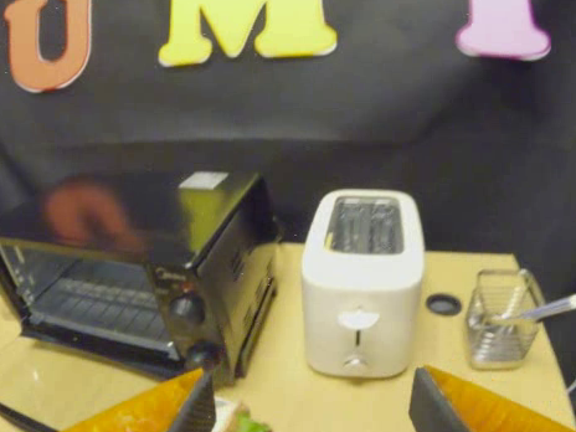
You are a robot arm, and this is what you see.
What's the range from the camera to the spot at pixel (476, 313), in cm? 41.0 centimeters.
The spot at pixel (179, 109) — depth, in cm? 74.4 centimeters.
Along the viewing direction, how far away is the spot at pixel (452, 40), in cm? 57.5 centimeters.
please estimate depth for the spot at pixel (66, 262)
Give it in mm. 542 millimeters.
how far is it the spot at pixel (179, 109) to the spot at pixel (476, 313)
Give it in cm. 65.6 centimeters.
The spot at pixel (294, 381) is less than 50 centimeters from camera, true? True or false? True.
